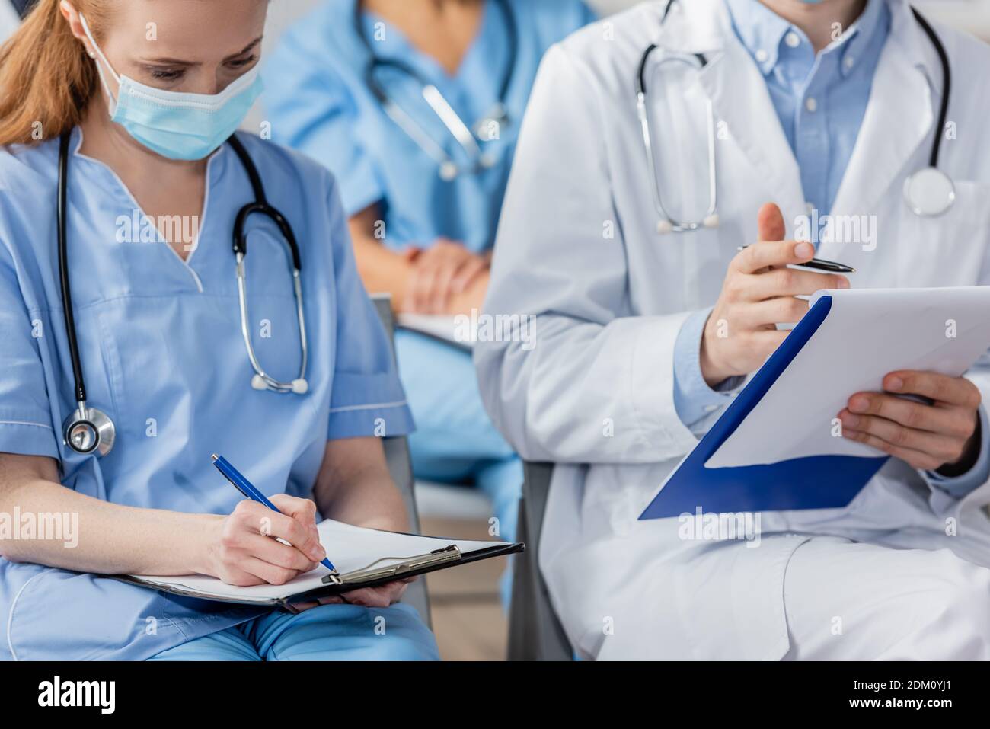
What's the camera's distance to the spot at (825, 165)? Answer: 2.01m
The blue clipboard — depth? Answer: 1.80m
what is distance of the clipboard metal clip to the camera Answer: 1.57m
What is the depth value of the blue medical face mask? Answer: 1.77m
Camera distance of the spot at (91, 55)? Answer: 1.79m
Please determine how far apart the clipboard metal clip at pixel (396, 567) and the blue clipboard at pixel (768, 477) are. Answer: 0.45m
